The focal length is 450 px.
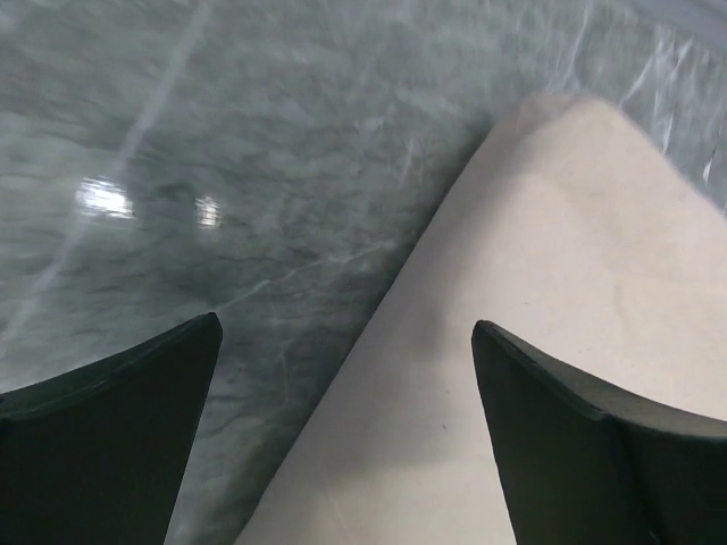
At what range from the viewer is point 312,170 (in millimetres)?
229

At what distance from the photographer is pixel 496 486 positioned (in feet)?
0.663

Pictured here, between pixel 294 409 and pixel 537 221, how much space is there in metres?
0.158

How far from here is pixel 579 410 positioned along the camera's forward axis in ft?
0.253

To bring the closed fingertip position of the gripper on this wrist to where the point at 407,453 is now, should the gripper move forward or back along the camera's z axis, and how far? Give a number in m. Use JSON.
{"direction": "forward", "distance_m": 0.031}

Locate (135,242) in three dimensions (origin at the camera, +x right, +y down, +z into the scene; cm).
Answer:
(-10.3, -1.5, 20.2)

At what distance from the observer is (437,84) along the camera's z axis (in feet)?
0.820

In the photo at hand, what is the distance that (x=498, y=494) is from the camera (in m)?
0.203

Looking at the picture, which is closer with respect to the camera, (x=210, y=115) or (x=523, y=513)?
(x=523, y=513)

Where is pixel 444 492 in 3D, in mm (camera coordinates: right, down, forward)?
(36, 93, 190)

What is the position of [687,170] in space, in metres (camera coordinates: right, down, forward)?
(0.257, -0.082, 0.346)

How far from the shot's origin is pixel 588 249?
7.88 inches

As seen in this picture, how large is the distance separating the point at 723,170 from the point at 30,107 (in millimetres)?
472

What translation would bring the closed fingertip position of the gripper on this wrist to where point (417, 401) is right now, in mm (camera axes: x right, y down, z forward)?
(29, 34, 33)

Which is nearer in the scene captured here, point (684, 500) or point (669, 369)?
point (684, 500)

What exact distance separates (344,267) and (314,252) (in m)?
0.020

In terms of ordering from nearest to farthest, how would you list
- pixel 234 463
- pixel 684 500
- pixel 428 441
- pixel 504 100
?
pixel 684 500 < pixel 428 441 < pixel 234 463 < pixel 504 100

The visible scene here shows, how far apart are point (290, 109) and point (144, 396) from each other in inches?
6.42

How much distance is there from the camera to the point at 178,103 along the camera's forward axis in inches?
7.90

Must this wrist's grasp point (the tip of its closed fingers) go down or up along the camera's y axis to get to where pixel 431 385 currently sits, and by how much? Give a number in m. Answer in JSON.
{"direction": "down", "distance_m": 0.028}

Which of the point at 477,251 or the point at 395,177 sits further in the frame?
the point at 395,177

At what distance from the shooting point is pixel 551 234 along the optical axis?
19.6 centimetres

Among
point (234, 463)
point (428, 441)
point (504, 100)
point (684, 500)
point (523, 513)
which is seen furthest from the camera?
point (504, 100)

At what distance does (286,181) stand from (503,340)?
144mm

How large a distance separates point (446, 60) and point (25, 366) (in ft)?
0.851

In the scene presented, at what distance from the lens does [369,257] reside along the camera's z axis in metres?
0.249

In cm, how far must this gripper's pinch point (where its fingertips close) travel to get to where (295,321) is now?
9.3
